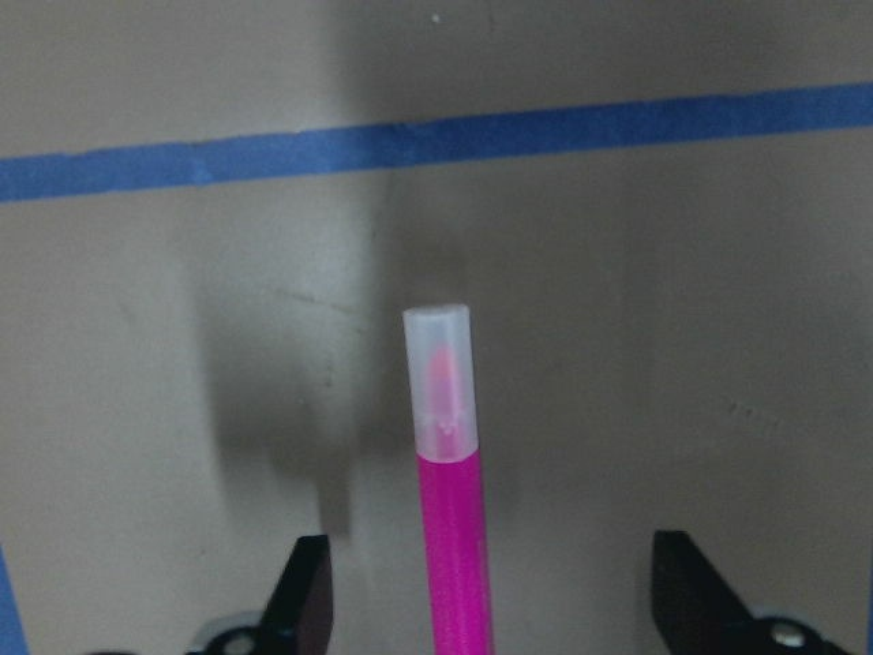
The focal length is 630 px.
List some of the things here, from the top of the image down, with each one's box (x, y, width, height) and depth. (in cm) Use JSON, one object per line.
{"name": "blue tape", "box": [0, 83, 873, 119], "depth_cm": 15.0}
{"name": "pink marker", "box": [404, 306, 90, 349], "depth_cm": 15.3}

